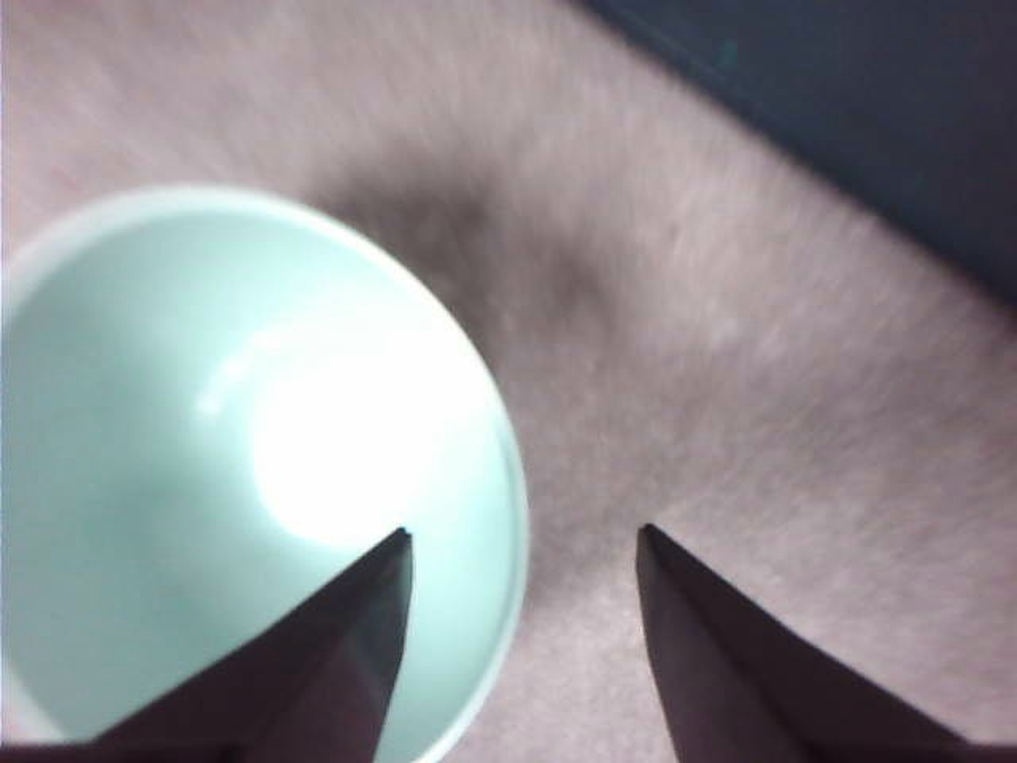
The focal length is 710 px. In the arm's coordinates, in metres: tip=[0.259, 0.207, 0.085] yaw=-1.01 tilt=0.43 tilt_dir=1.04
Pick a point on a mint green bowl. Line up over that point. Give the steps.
Mint green bowl: pixel (242, 398)
Going straight down, the gripper lands at: (570, 500)
Gap right in the picture ≈ -0.083 m
Gap up in the picture ≈ 0.025 m
Picture right, in the arm's axes = (cos(yaw), sin(yaw)) = (cos(-1.01), sin(-1.01)) = (0.532, -0.847)
Picture up, in the arm's axes = (-sin(yaw), cos(yaw)) = (0.847, 0.532)
Move = gap right · picture right + gap up · picture up = -0.083 · (0.532, -0.847) + 0.025 · (0.847, 0.532) = (-0.023, 0.084) m
New position = tip + move = (0.259, 0.207) + (-0.023, 0.084) = (0.236, 0.291) m
Length of the move = √((-0.023)² + 0.084²) = 0.087 m
Lined up before moving (within 0.02 m)? 0.087 ≥ 0.02, so no
